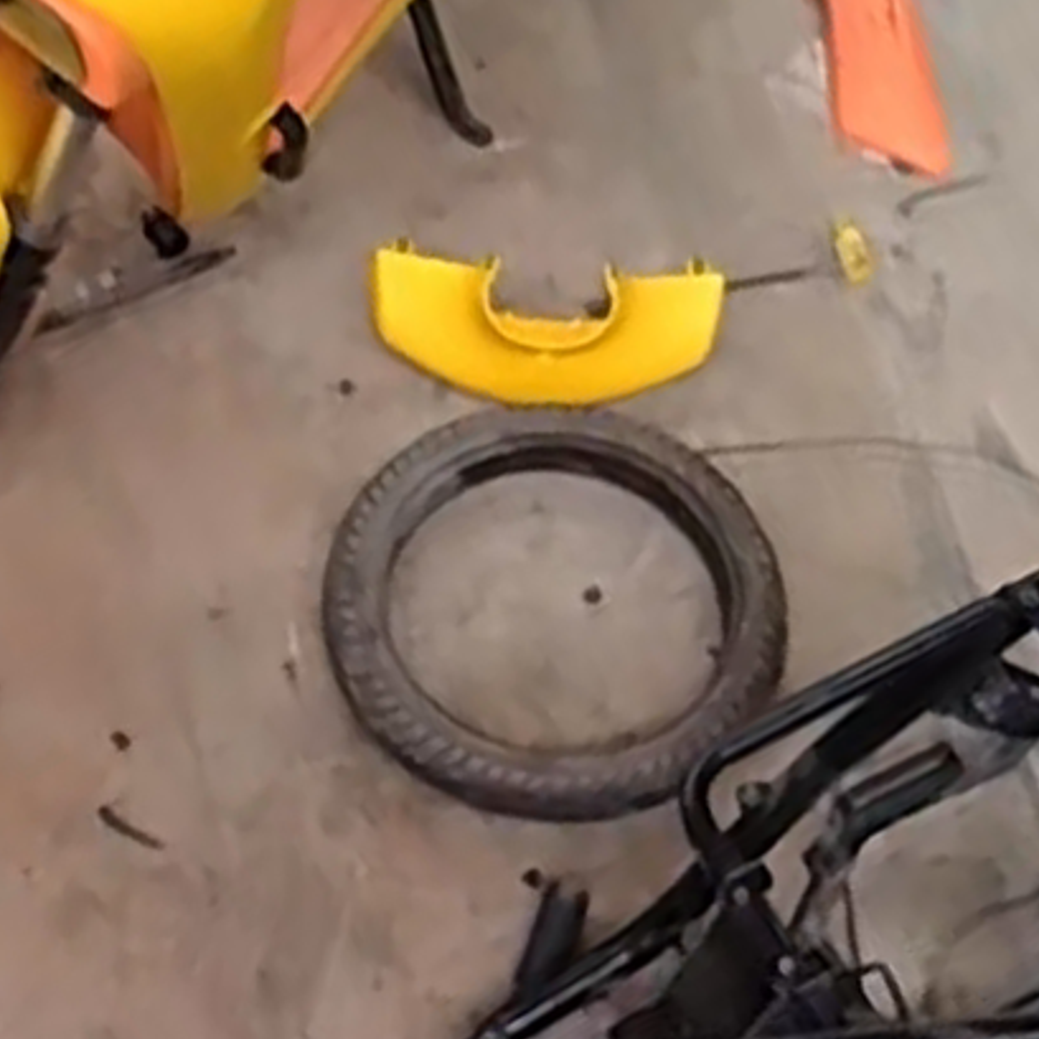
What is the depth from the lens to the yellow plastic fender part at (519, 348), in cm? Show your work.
Edge pixels: (371, 317), (718, 341)
True size across the line of sight: about 29.6 cm
Size in pixels = sqrt((718 - 371)^2 + (341 - 317)^2) = 348 px
Focal length: about 1740 px
Depth = focal length * true size / size in pixels = 1740 * 29.6 / 348 = 148.0 cm
